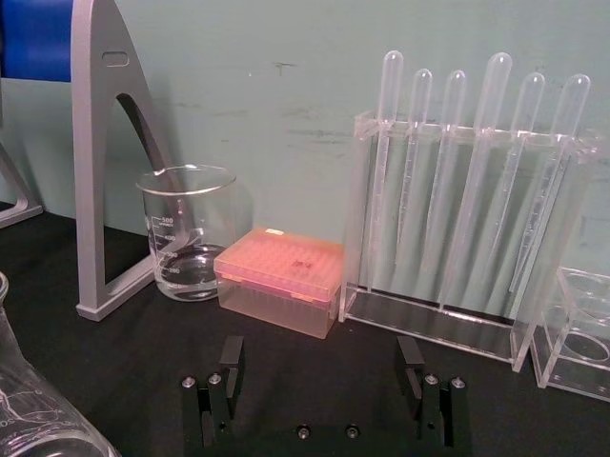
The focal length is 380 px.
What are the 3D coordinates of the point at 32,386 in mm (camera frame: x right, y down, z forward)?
(-118, 69, 163)

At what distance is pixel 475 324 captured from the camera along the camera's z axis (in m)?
0.35

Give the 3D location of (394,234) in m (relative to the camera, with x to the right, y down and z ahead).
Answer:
(0.090, 0.006, 0.370)

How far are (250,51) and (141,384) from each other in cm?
30.5

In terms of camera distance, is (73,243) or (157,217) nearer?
(157,217)

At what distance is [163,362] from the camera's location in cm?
30.5

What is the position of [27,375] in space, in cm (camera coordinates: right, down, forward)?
(-11.9, 6.4, 16.1)

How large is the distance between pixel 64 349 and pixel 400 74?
364 millimetres

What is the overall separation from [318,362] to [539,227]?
220 mm

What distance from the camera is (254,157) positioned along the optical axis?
40.0 centimetres

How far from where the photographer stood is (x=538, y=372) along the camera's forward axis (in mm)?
294

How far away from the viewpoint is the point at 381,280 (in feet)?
1.29

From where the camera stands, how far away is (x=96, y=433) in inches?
7.79

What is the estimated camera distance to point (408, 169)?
0.34 metres

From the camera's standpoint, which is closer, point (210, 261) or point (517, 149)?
point (517, 149)

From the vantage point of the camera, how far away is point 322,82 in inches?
13.45

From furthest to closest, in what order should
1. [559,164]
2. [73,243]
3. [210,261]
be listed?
1. [73,243]
2. [210,261]
3. [559,164]

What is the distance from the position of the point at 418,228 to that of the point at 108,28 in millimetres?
321

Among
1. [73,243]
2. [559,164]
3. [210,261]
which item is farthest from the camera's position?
[73,243]

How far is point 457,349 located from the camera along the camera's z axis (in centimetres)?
32.3

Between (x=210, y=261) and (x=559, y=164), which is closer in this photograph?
(x=559, y=164)

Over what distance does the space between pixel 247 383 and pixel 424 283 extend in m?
0.20

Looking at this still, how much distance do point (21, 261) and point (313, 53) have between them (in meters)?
0.41
